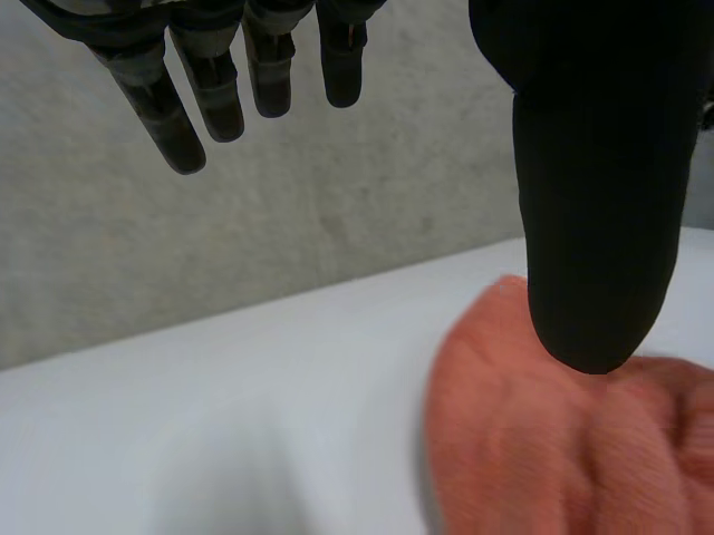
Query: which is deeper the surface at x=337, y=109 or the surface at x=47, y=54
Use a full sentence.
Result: Of the two, the surface at x=337, y=109 and the surface at x=47, y=54, the farther is the surface at x=337, y=109.
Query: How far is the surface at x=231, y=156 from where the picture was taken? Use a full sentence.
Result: From the viewpoint of this photo, the surface at x=231, y=156 is 67.6 cm away.
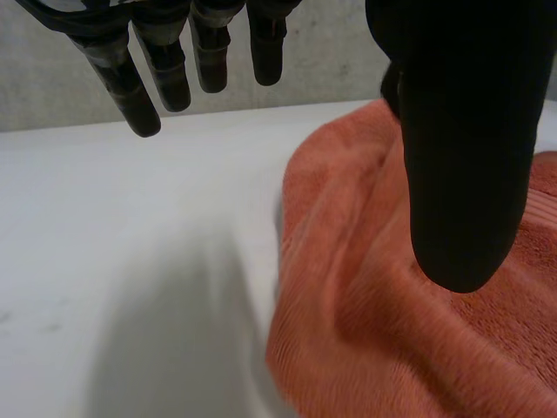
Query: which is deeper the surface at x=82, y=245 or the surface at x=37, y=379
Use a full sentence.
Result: Of the two, the surface at x=82, y=245 and the surface at x=37, y=379, the farther is the surface at x=82, y=245.
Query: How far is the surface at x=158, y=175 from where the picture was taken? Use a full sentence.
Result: From the viewpoint of this photo, the surface at x=158, y=175 is 43.6 cm away.
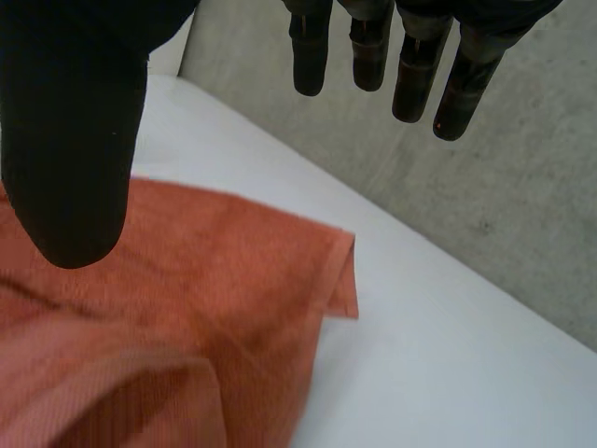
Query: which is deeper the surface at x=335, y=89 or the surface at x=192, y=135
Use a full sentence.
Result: Of the two, the surface at x=335, y=89 and the surface at x=192, y=135, the farther is the surface at x=335, y=89.
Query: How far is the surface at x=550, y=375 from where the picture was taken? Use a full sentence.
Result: From the viewpoint of this photo, the surface at x=550, y=375 is 46.1 cm away.
